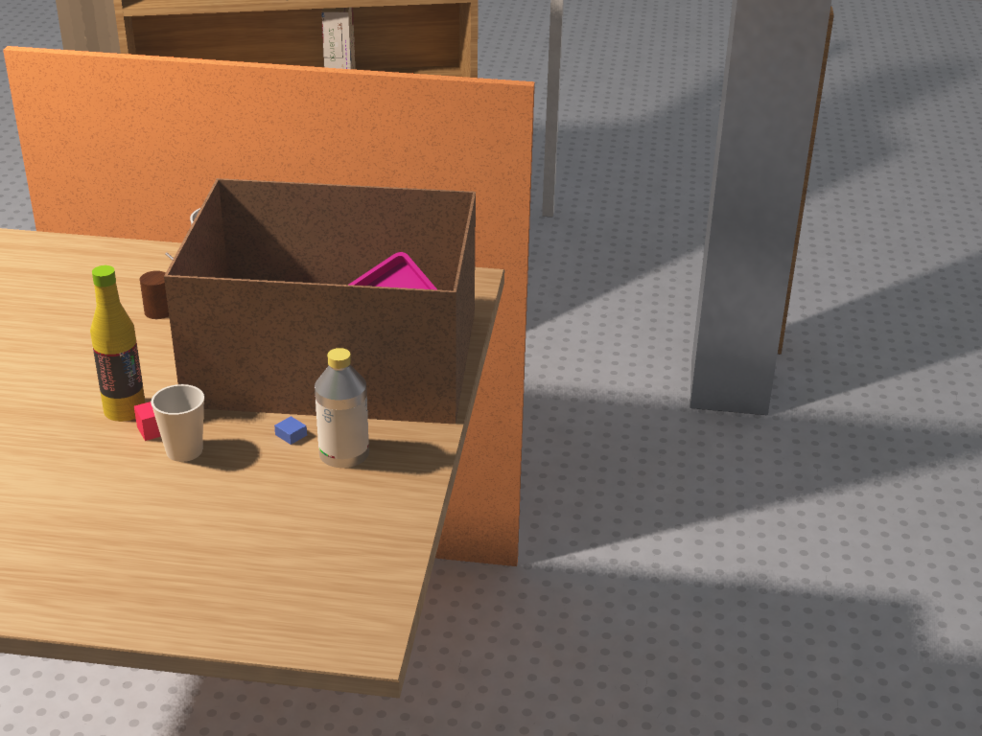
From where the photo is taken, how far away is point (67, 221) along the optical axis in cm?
282.6

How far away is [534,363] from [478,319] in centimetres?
157.6

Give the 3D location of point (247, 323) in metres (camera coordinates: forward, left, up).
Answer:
(1.973, 0.337, 0.062)

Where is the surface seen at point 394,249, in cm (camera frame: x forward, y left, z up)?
(223.0, 15.1, 18.5)

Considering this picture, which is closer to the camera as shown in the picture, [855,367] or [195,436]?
[195,436]

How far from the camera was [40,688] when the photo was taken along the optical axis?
2.848 meters

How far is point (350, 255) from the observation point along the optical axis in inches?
88.28

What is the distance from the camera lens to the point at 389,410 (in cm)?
203.7

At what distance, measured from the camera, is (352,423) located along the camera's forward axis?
191.6 cm

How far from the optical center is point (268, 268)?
7.441 feet

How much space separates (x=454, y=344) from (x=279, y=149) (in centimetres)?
87.3

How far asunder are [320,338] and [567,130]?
325.8 cm

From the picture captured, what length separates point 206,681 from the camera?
287.0cm

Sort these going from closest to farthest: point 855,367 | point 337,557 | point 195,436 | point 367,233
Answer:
point 337,557 → point 195,436 → point 367,233 → point 855,367

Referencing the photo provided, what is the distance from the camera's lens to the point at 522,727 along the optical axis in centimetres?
278.3

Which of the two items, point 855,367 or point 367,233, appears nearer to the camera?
point 367,233

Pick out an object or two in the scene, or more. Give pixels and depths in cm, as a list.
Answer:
- block (291, 430): 199.2 cm
- bottle (115, 350): 196.8 cm

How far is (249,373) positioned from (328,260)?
0.994 feet
